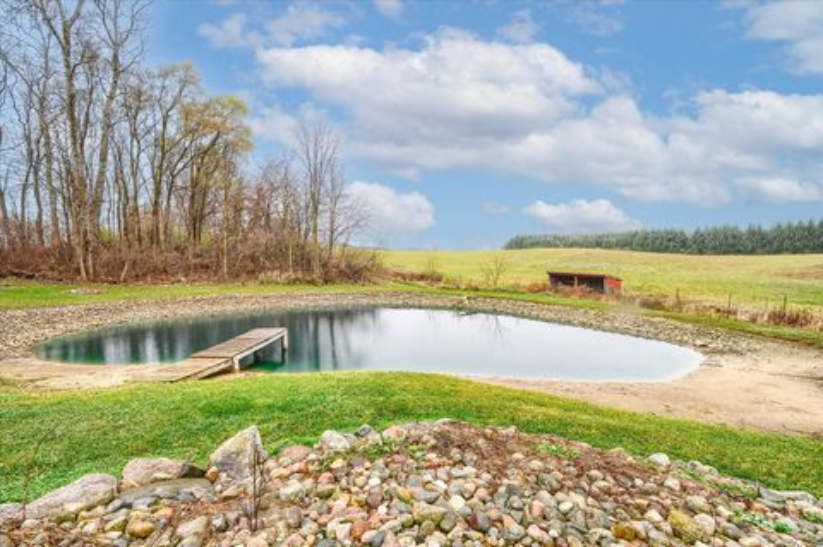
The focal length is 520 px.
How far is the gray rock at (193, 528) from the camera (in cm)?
343.5
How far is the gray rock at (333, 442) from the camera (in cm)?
469.1
